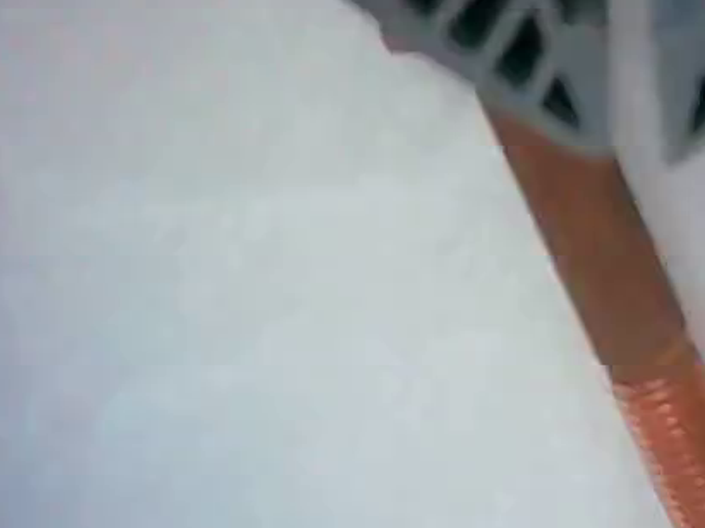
Question: Need depth of the white paper at <155, 415> from the camera.
A. 8 cm
B. 16 cm
C. 4 cm
D. 34 cm
Answer: B. 16 cm

Question: Say the depth of point <295, 386>.
A. 8 cm
B. 17 cm
Answer: B. 17 cm

Question: At what distance from the camera does point <417, 516> appear?
A. 29 cm
B. 99 cm
C. 16 cm
D. 54 cm
Answer: C. 16 cm

Question: Tell me how far into the scene point <114, 316> sits, measured from the camera.
A. 17 cm
B. 37 cm
Answer: A. 17 cm

Question: So how far is point <67, 230> from the white paper at <155, 415>?
A. 3 cm
B. 5 cm
Answer: B. 5 cm

Question: please estimate depth for point <146, 419>
A. 10 cm
B. 16 cm
Answer: B. 16 cm

